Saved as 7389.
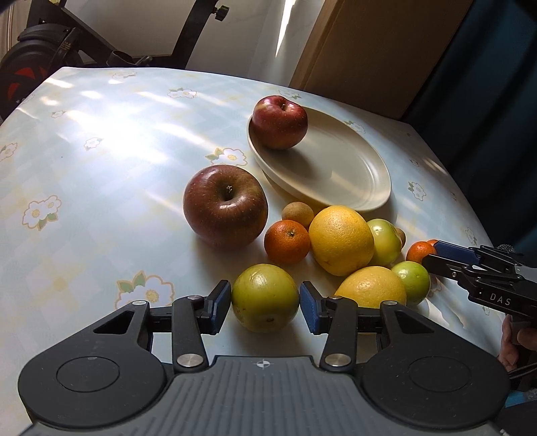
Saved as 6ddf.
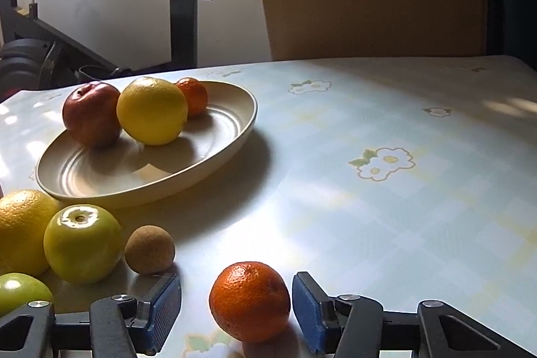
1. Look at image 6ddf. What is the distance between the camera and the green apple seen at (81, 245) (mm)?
The camera is 191 mm from the green apple seen at (81, 245).
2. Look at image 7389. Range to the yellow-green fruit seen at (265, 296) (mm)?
133 mm.
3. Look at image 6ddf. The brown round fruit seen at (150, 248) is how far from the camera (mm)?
It's about 201 mm away.
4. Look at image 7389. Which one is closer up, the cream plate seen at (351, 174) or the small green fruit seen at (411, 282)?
The small green fruit is closer.
